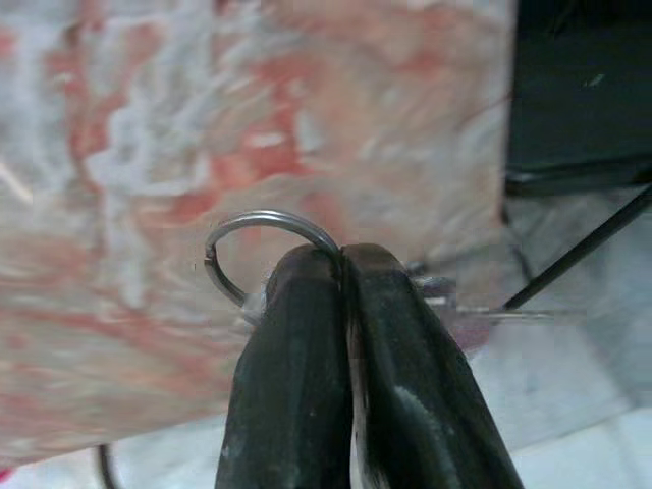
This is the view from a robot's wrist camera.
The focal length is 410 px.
Q1. the point at (x=335, y=98) or the point at (x=249, y=15) nearer to camera
A1. the point at (x=249, y=15)

Q2. what's the real distance the point at (x=113, y=303) to the point at (x=249, y=15)
A2. 29.7 cm

Q3. What distance is the point at (x=338, y=174) from the camera at?
A3. 32.5 cm

Q4. Less than 80 cm from the camera: is that where the point at (x=113, y=303) is? Answer yes or no.
A4. yes

